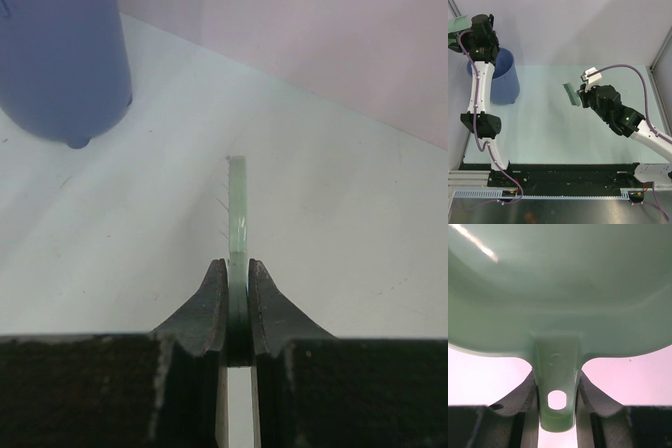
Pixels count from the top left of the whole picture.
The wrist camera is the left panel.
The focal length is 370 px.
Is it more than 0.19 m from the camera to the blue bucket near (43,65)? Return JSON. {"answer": true}
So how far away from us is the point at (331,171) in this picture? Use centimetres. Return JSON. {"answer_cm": 57.9}
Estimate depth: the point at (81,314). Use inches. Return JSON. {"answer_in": 18.7}
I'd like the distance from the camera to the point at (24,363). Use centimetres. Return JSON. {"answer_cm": 3.5}
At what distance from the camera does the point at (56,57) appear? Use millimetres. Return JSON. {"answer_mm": 458}
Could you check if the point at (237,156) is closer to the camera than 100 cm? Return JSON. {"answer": true}
